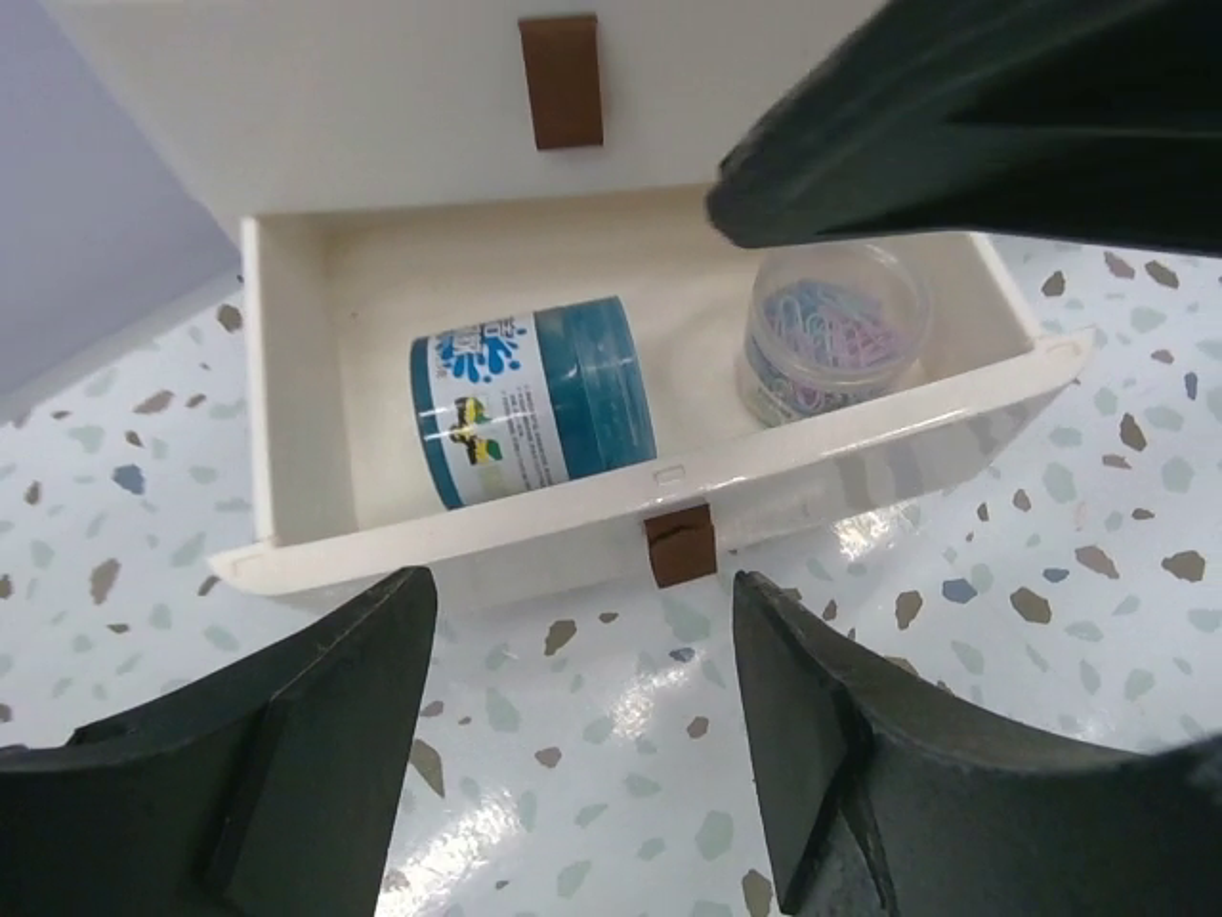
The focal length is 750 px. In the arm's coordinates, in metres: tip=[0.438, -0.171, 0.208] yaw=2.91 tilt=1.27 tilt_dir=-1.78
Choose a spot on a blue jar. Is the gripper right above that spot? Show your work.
Blue jar: pixel (527, 402)
Going straight down, the gripper lands at: (629, 707)
Offset right in the image ≈ -0.023 m
Offset up in the image ≈ 0.071 m
Image right, in the arm's axes = (cos(yaw), sin(yaw)) = (cos(2.91), sin(2.91)) = (-0.973, 0.230)
Image up, in the arm's axes = (-sin(yaw), cos(yaw)) = (-0.230, -0.973)
Move = offset right × image right + offset up × image up = -0.023 × (-0.973, 0.230) + 0.071 × (-0.230, -0.973) = (0.006, -0.074) m
New position = tip + move = (0.438, -0.171) + (0.006, -0.074) = (0.444, -0.245) m
Length of the move = √(0.006² + (-0.074)²) = 0.074 m
Lined up (within 0.02 m)? 0.074 ≥ 0.02, so no
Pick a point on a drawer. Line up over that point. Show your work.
Drawer: pixel (346, 287)
Going straight down, the gripper lands at: (629, 707)
Offset right in the image ≈ -0.115 m
Offset up in the image ≈ 0.160 m
Image right, in the arm's axes = (cos(yaw), sin(yaw)) = (cos(2.91), sin(2.91)) = (-0.973, 0.230)
Image up, in the arm's axes = (-sin(yaw), cos(yaw)) = (-0.230, -0.973)
Move = offset right × image right + offset up × image up = -0.115 × (-0.973, 0.230) + 0.160 × (-0.230, -0.973) = (0.075, -0.182) m
New position = tip + move = (0.438, -0.171) + (0.075, -0.182) = (0.513, -0.353) m
Length of the move = √(0.075² + (-0.182)²) = 0.197 m
Lined up to begin with (within 0.02 m)? 0.197 ≥ 0.02, so no
